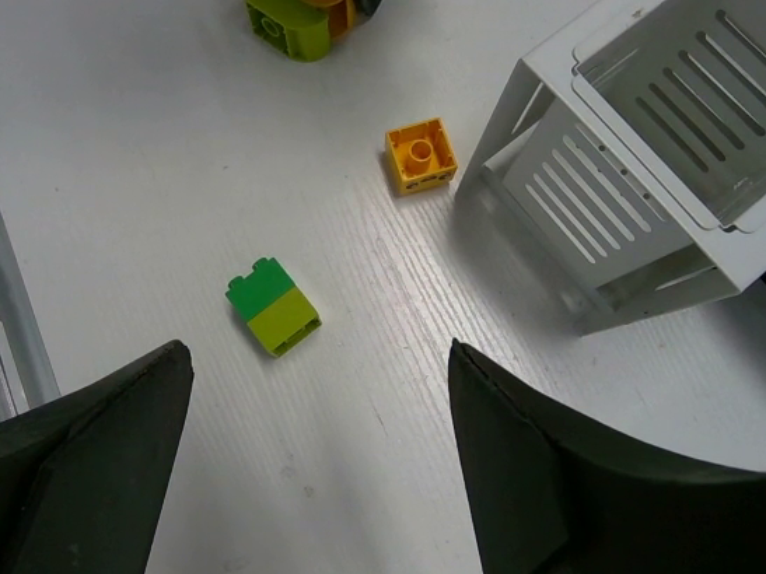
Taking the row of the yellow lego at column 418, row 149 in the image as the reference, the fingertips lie below it.
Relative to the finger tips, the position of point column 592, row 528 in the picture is lower.
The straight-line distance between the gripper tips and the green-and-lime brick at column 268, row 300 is 5.3in.
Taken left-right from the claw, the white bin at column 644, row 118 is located 6.4in right.
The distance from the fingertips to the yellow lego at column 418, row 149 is 7.6in.
